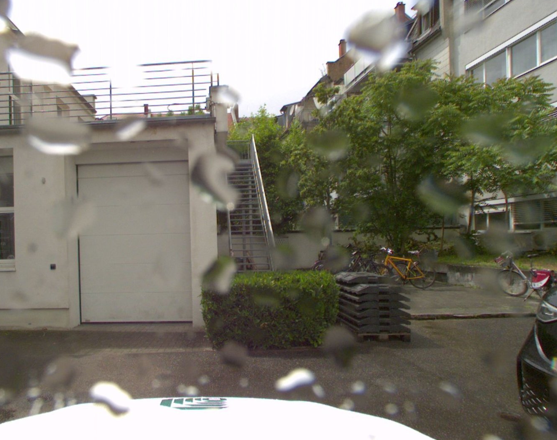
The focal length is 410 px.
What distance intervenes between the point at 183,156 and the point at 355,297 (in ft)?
14.4

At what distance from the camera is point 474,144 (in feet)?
44.3

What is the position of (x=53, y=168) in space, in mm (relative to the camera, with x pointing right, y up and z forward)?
(-4431, 1031, 7375)

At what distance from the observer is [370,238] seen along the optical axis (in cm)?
2003

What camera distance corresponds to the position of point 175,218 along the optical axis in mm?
8396

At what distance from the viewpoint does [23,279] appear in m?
7.14

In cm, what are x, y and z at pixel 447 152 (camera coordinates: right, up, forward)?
(487, 196, 1394)

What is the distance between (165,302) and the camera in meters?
8.25

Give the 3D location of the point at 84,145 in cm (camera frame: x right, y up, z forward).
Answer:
(-384, 148, 753)

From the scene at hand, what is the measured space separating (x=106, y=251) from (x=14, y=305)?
2100mm

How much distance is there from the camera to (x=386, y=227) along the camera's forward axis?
16229 millimetres

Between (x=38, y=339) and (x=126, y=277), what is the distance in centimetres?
210

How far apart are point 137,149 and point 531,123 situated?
11056 millimetres

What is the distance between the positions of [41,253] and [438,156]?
12328mm

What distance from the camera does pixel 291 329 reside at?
6.02m

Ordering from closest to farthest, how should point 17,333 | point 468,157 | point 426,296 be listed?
point 17,333 → point 426,296 → point 468,157

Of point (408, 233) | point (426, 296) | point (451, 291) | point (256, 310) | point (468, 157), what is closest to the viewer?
point (256, 310)

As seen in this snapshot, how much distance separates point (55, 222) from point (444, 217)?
15.3m

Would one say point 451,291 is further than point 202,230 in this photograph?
Yes

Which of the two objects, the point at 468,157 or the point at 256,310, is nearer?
the point at 256,310

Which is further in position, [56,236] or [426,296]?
[426,296]

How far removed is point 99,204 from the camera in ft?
26.7

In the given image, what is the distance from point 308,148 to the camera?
47.7ft
